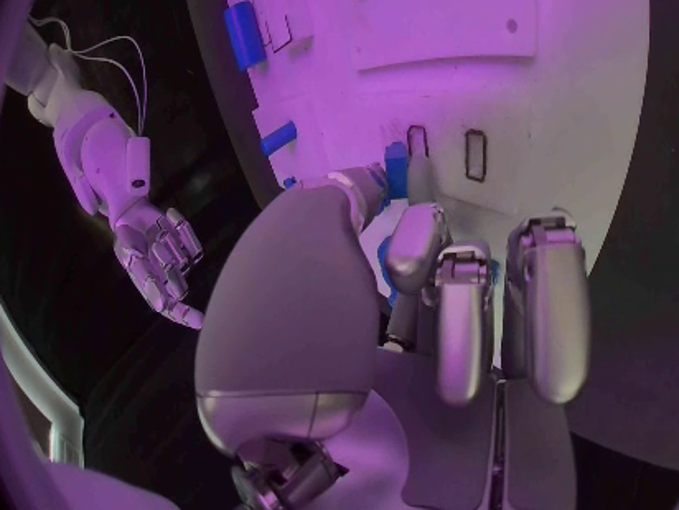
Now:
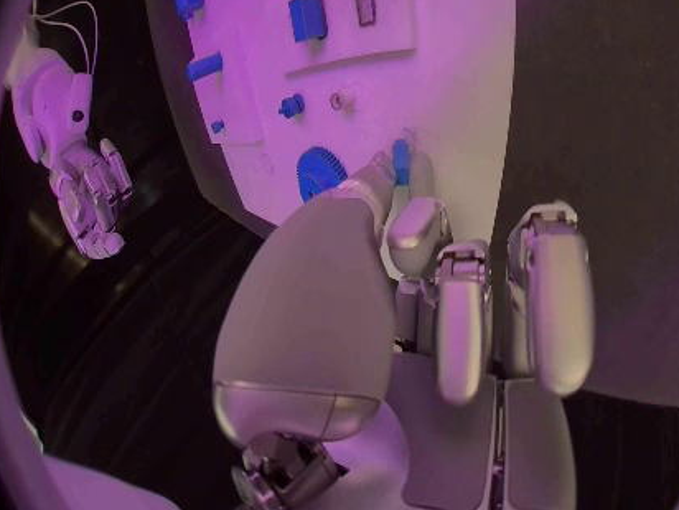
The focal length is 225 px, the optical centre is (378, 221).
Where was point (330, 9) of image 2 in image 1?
[434, 149]
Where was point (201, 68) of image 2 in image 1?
[274, 142]
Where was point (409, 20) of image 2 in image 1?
[518, 194]
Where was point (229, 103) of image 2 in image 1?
[303, 168]
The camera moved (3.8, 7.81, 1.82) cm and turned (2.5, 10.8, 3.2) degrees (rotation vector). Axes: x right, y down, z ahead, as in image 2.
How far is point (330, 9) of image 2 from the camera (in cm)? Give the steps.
Same point in image 1: (434, 149)
Lens distortion: too large to triangulate
Depth by eye ≈ 11.9 cm
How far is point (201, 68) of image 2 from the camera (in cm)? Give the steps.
Same point in image 1: (274, 142)
Lens distortion: too large to triangulate
Depth by eye ≈ 16.7 cm
